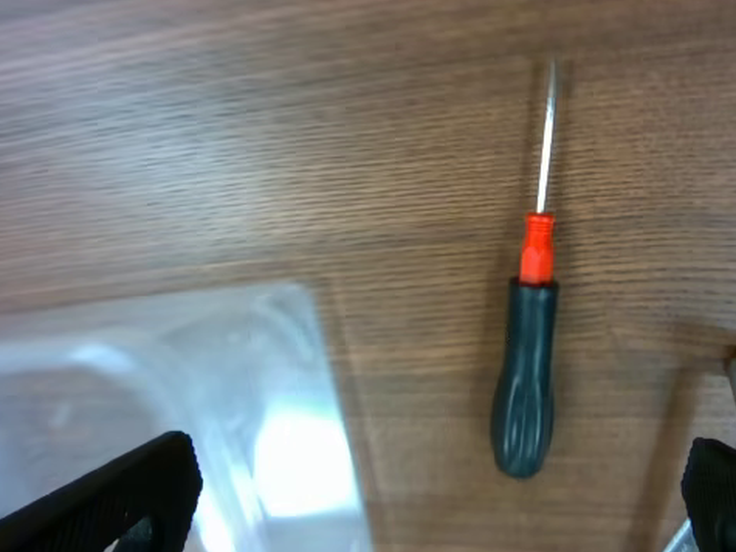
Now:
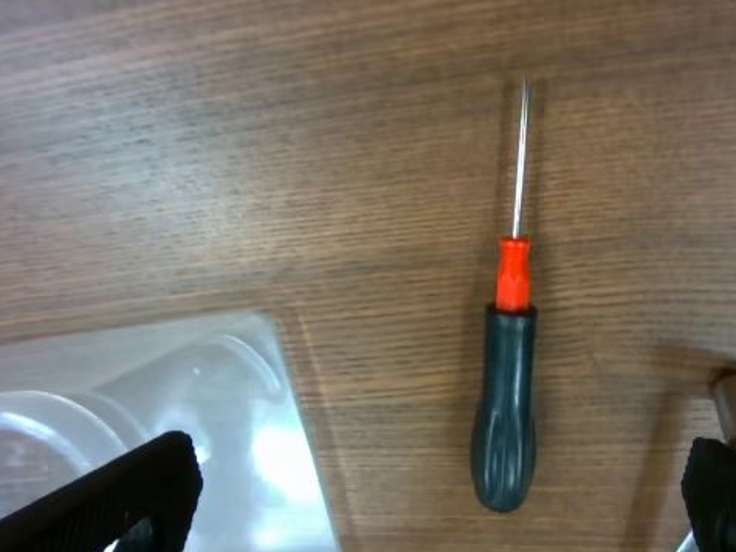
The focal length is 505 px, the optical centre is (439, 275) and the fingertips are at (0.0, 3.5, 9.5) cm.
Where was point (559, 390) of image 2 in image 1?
[578, 364]
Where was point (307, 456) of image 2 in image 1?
[337, 423]
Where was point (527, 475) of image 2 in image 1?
[544, 445]
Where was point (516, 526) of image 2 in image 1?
[533, 495]
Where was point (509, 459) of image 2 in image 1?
[527, 430]
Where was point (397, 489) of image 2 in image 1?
[419, 456]
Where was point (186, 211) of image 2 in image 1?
[225, 184]
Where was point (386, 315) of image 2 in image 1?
[413, 287]
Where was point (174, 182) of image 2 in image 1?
[212, 155]
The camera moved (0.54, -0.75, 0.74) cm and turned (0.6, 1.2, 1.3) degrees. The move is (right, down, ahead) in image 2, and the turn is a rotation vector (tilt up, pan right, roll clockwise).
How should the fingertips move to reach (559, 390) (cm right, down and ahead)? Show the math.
In image 1: (578, 364)
Lens distortion: small
With the camera's turn undone = (578, 364) rotated by (-0.6, -1.2, -1.3) degrees = (569, 366)
Shift in y = 366 - 390 = -24 px
Pixels from centre = 366 - 275 = 91 px
Depth = (focal length * move down - pixels from centre * move ahead) / shift = (505 * (-0.75) - 91 * 0.74) / (-24) = (-378.75 - 67.34) / (-24) = -446.09 / (-24) = 18.6 cm
Right of the camera = (x - centre x) * depth / focal length = (559 - 439) * 18.6 / 505 = 4.4 cm
Down from the camera = (y - centre y) * depth / focal length = (390 - 275) * 18.6 / 505 = 4.2 cm
From the fingertips = (right, down, depth) - fingertips = (4.4, 4.2, 18.6) - (0.0, 3.5, 9.5) = (4.4, 0.7, 9.1) cm
Between the fingers? no
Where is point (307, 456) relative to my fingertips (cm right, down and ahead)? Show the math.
In image 1: (337, 423)
Lens distortion: small
With the camera's turn undone = (337, 423) rotated by (-0.6, -1.2, -1.3) degrees = (329, 432)
Shift in y = 432 - 456 = -24 px
Pixels from centre = 432 - 275 = 157 px
Depth = (focal length * move down - pixels from centre * move ahead) / shift = (505 * (-0.75) - 157 * 0.74) / (-24) = (-378.75 - 116.18) / (-24) = -494.93 / (-24) = 20.6 cm
Right of the camera = (x - centre x) * depth / focal length = (307 - 439) * 20.6 / 505 = -5.4 cm
Down from the camera = (y - centre y) * depth / focal length = (456 - 275) * 20.6 / 505 = 7.4 cm
From the fingertips = (right, down, depth) - fingertips = (-5.4, 7.4, 20.6) - (0.0, 3.5, 9.5) = (-5.4, 3.9, 11.1) cm
Between the fingers? no
